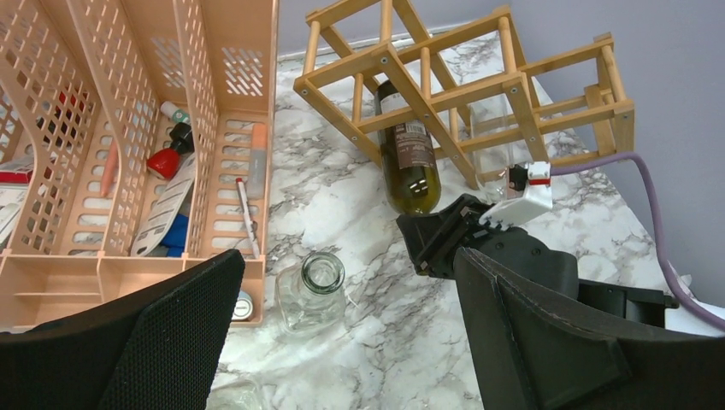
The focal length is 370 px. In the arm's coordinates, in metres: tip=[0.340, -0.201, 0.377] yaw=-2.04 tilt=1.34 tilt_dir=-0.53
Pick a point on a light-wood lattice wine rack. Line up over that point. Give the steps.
Light-wood lattice wine rack: pixel (608, 113)
Where the gripper would land: (288, 348)
Error right in the image ≈ 0.347 m
Error up in the image ≈ 0.252 m
Image right, in the arm's axes = (cos(yaw), sin(yaw)) = (cos(-2.04), sin(-2.04)) = (-0.452, -0.892)
Image up, in the arm's axes = (-sin(yaw), cos(yaw)) = (0.892, -0.452)
Move = error right · image right + error up · image up = 0.347 · (-0.452, -0.892) + 0.252 · (0.892, -0.452) = (0.068, -0.423) m
Goal = tip + move = (0.340, -0.201) + (0.068, -0.423) = (0.408, -0.624) m
Length of the move = √(0.068² + (-0.423)²) = 0.428 m
Lined up before moving (within 0.02 m)? 0.428 ≥ 0.02, so no
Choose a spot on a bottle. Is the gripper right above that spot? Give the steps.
Bottle: pixel (406, 143)
Where the gripper would land: (288, 348)
Error right in the image ≈ 0.124 m
Error up in the image ≈ 0.246 m
Image right, in the arm's axes = (cos(yaw), sin(yaw)) = (cos(-2.04), sin(-2.04)) = (-0.452, -0.892)
Image up, in the arm's axes = (-sin(yaw), cos(yaw)) = (0.892, -0.452)
Move = error right · image right + error up · image up = 0.124 · (-0.452, -0.892) + 0.246 · (0.892, -0.452) = (0.163, -0.222) m
Goal = tip + move = (0.340, -0.201) + (0.163, -0.222) = (0.503, -0.423) m
Length of the move = √(0.163² + (-0.222)²) = 0.275 m
Lined up (within 0.02 m)? 0.275 ≥ 0.02, so no
